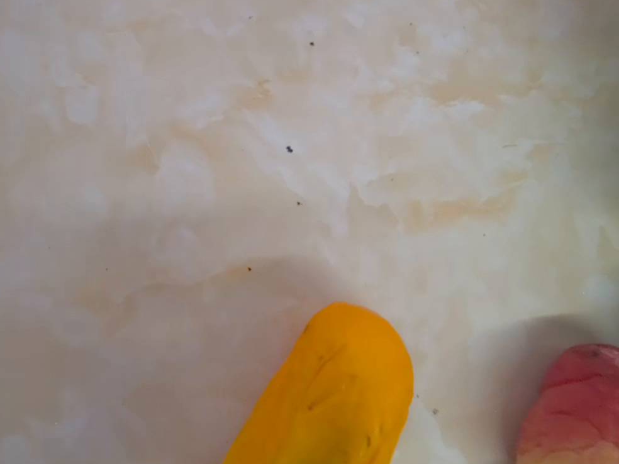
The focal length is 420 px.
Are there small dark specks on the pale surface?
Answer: Yes, a few small dark specks are scattered on it.
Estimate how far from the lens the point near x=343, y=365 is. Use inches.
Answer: In this image, the depth of the point near x=343, y=365 is roughly 5.1 inches.
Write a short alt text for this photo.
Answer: Rounded objects on a pale marbled surface
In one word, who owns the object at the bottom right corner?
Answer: Unknown
